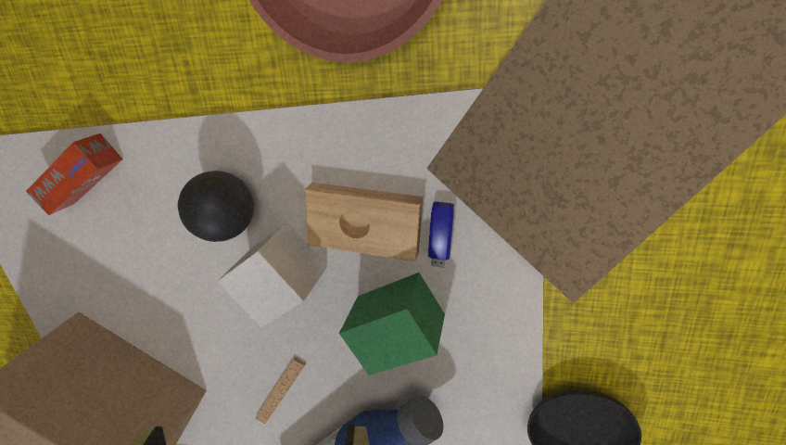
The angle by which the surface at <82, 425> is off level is 90 deg.
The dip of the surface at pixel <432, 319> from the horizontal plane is 90 deg.
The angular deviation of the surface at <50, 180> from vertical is 90 deg.
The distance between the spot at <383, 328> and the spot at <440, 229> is 0.07 meters.
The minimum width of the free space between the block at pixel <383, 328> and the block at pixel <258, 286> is 0.03 meters.
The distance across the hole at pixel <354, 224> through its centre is 0.02 meters.
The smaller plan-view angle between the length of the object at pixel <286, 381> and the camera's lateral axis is 60 deg.
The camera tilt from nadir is 29 deg.
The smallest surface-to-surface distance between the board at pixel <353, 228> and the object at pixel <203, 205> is 0.03 meters.
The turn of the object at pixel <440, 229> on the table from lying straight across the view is 88 deg.
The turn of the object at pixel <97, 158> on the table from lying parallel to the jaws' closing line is 35 deg.
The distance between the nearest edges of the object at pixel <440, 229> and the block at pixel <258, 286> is 0.07 meters.
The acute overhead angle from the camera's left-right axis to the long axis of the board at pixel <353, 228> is 3 deg.
